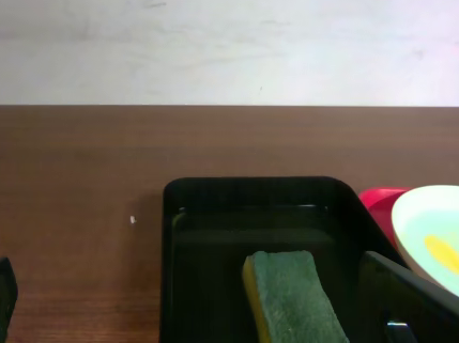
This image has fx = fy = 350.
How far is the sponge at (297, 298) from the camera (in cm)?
25.9
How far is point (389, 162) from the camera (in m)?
0.472
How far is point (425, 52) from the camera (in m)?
0.591
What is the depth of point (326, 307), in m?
0.244
